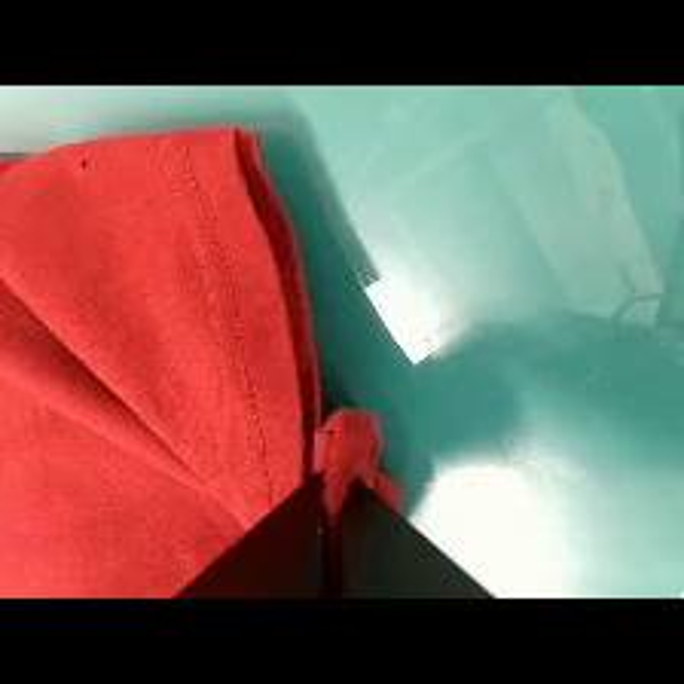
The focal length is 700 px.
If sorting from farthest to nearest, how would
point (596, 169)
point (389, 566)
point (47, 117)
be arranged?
point (47, 117), point (596, 169), point (389, 566)

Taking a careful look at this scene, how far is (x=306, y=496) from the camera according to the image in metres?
0.15

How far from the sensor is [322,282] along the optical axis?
8.11 inches

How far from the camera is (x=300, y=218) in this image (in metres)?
0.20

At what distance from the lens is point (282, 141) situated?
0.659 ft

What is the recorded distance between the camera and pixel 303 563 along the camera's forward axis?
0.383 ft

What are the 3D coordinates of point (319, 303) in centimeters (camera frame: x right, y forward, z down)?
(0.7, 20.8, -2.3)

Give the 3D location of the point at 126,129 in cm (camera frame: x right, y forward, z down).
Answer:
(-5.5, 22.6, -8.1)

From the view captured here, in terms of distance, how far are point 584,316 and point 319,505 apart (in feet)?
0.28

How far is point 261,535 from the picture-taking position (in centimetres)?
12.7

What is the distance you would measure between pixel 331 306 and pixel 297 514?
8.6 cm

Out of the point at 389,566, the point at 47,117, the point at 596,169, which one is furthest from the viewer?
the point at 47,117

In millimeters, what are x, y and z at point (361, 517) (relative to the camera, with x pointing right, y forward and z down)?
(12, 134, 26)

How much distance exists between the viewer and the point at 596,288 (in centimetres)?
17.2

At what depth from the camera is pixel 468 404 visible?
0.19 m

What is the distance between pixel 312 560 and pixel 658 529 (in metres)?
0.11

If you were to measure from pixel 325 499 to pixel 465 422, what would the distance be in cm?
6.7

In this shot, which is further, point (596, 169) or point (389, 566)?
point (596, 169)

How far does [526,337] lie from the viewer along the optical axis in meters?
0.18

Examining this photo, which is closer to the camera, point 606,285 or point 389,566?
point 389,566

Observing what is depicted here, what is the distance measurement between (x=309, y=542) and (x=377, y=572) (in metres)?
0.02

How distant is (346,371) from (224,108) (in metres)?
0.09

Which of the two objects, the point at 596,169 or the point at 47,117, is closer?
the point at 596,169
